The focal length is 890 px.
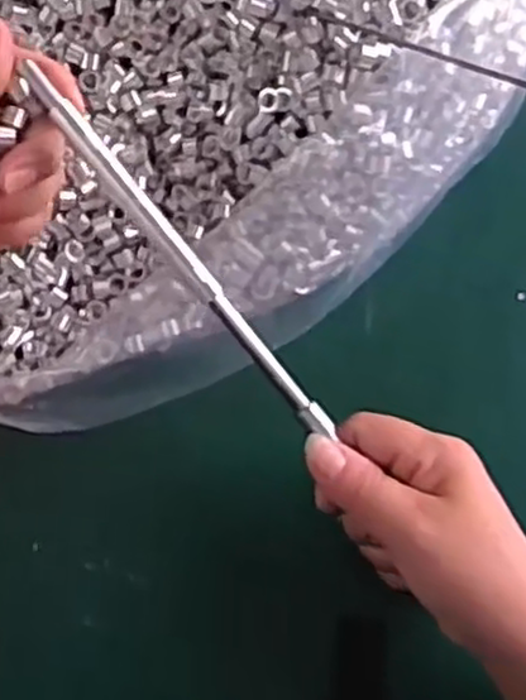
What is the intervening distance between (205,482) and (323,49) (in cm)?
22.2

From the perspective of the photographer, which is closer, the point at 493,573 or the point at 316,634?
the point at 493,573

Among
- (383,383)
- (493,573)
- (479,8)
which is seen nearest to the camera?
(493,573)

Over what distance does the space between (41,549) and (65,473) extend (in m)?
0.039

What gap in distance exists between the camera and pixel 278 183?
44.5 centimetres

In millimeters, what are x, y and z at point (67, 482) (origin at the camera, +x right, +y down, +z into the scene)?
(-100, 67, 457)

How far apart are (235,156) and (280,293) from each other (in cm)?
7.5

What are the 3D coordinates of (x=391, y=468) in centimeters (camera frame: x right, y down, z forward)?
(5.6, 5.2, 41.3)

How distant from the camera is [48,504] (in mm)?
456

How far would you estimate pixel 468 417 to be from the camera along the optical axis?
50.0 centimetres

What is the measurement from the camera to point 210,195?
18.04 inches

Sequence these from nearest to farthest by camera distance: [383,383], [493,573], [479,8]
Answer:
[493,573]
[479,8]
[383,383]

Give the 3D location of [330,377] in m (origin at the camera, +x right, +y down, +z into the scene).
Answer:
(0.036, 0.014, 0.490)

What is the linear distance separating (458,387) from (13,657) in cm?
26.9

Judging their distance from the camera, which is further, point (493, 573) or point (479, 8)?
point (479, 8)

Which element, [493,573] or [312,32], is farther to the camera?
[312,32]

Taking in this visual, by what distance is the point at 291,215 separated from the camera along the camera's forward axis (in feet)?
1.449

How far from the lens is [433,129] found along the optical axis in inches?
17.19

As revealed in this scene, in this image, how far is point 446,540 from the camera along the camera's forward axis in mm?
384

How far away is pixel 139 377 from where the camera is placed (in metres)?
0.442

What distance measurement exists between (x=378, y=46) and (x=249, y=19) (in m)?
0.066

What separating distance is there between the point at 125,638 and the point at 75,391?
12.2 centimetres

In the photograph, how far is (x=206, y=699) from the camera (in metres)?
0.440
